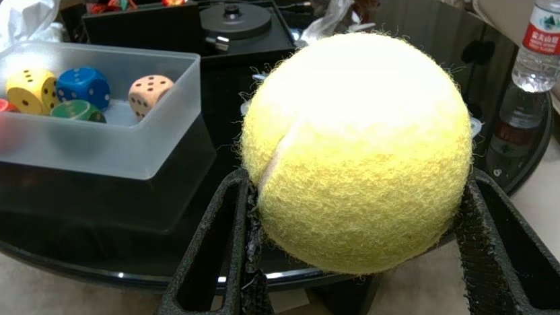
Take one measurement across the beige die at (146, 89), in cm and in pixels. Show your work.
Real size ≈ 5.5 cm
Edge pixels: (131, 108), (160, 75)
Apparent size = √((160 - 131)² + (108 - 75)²) = 44 px
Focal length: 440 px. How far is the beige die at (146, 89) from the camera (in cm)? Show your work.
Depth = focal length · real size / apparent size = 440 · 5.5 / 44 = 55.0 cm
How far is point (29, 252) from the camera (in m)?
0.410
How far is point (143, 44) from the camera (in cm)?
65.5
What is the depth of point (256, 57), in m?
0.696
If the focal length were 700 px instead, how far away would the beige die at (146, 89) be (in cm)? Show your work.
Depth = focal length · real size / apparent size = 700 · 5.5 / 44 = 87.5 cm
